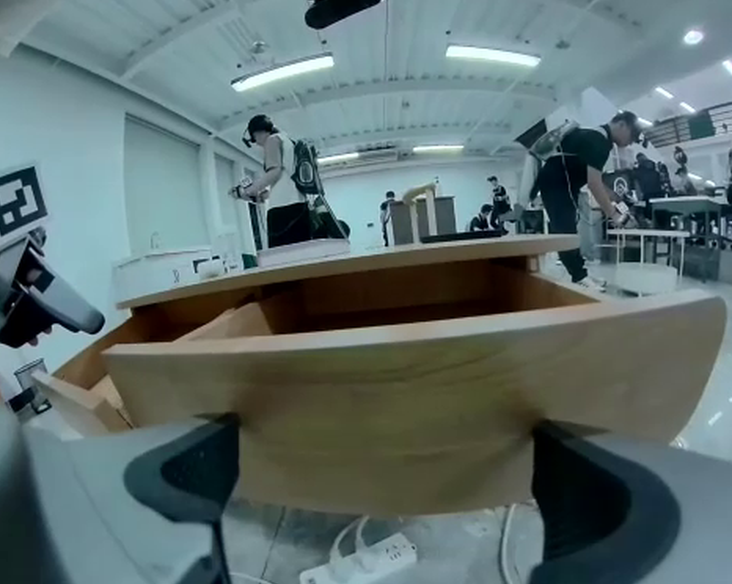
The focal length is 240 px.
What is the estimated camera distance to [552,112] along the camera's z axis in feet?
9.736

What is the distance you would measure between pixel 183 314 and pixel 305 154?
4.887ft

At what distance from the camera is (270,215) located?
1.642 metres

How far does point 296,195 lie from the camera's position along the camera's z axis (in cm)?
161.7

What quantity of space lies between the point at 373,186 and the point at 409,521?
5773 mm

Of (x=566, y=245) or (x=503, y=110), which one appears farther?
(x=503, y=110)

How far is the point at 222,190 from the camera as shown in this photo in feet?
12.603

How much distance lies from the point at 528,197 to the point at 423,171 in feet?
13.526

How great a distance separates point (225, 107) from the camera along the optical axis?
280.1 centimetres

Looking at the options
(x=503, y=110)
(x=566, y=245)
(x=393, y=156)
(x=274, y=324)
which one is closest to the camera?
(x=566, y=245)

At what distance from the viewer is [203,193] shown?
10.930ft

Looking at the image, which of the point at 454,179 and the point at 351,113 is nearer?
the point at 351,113

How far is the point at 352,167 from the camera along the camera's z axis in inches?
206.81

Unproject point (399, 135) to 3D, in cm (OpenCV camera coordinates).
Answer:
(65.9, -328.2, 448.4)

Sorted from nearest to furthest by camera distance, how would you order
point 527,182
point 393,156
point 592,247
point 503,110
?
point 527,182
point 592,247
point 503,110
point 393,156

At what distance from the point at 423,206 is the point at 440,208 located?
12.6 cm

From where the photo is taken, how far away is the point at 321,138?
180.78 inches

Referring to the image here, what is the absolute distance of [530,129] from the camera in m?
3.857

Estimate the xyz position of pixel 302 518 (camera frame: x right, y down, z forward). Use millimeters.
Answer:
(-130, 426, 336)

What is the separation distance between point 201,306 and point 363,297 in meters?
0.331

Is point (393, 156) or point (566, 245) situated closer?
point (566, 245)

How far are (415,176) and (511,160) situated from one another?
99.15 inches

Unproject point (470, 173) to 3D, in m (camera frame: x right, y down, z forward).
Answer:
(2.465, -2.894, 5.118)
